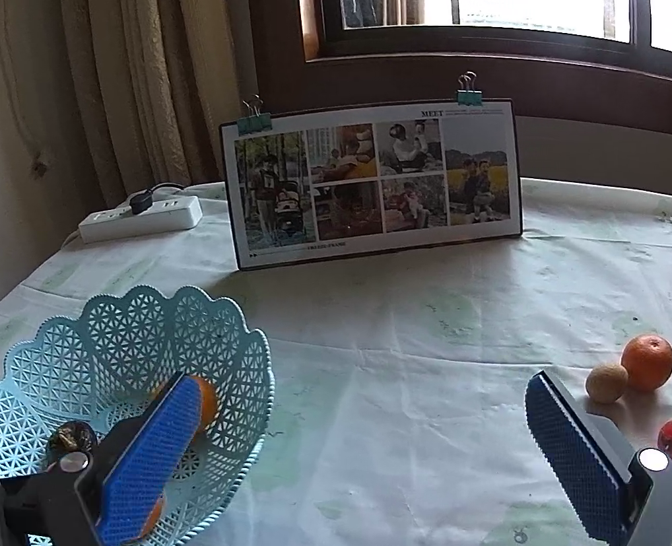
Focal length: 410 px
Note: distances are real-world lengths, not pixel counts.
Query: How long would a straight line from the spot at pixel (323, 428) to the spot at pixel (472, 440) be?
Result: 8.7 cm
Query: Verify: the spot at pixel (133, 56) has smaller depth from the camera than the spot at pixel (323, 428). Write 1 for yes and 0 for no.
Result: 0
Query: how far behind the spot at pixel (472, 440), depth-wise, is the spot at pixel (282, 261)?
Result: 18.4 cm
